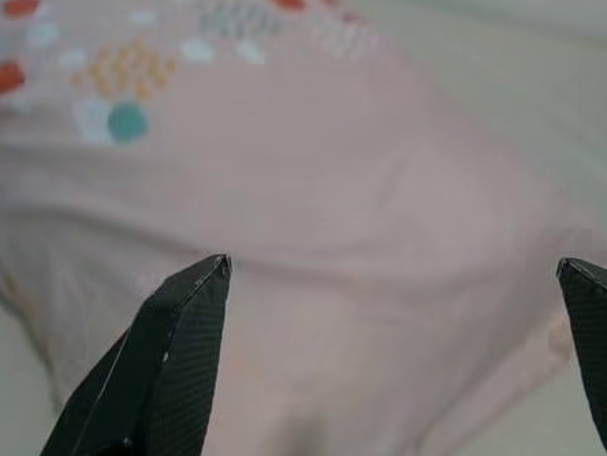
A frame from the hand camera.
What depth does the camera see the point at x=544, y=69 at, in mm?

It's about 791 millimeters away.

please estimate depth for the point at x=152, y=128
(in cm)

Roughly 30.1 centimeters from the viewpoint.

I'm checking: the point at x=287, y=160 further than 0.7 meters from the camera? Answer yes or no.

no

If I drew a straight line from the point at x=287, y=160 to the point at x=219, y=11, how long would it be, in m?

About 0.139 meters, straight-line.

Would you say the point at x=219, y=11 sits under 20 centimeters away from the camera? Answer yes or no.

no

